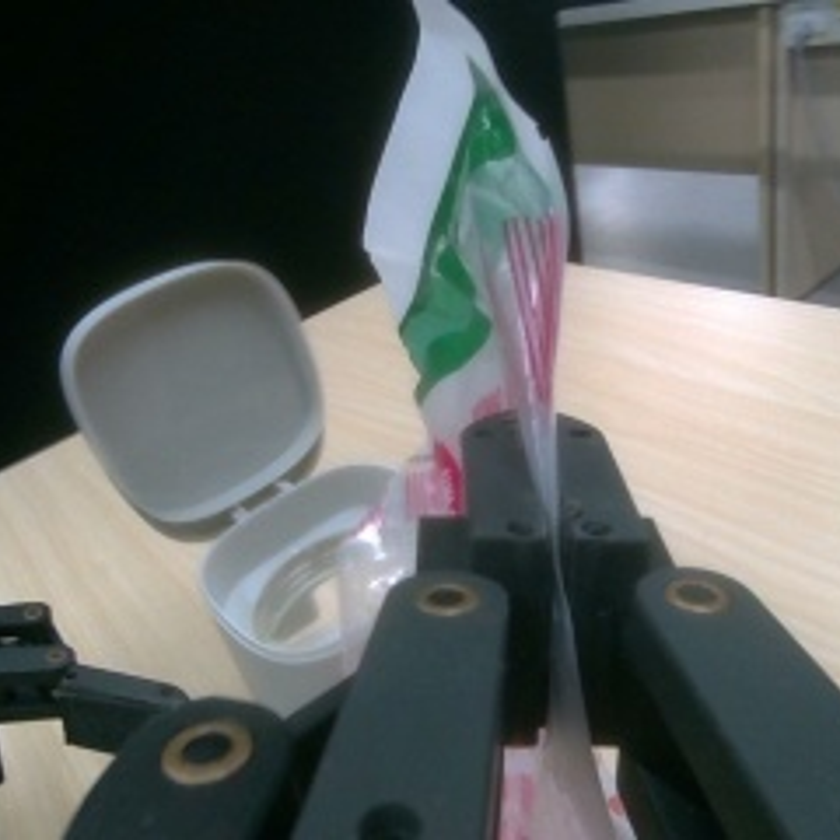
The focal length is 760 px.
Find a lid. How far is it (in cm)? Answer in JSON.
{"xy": [190, 369], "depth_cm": 23.5}
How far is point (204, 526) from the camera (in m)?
0.244
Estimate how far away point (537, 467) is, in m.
0.093
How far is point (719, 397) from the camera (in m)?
0.437
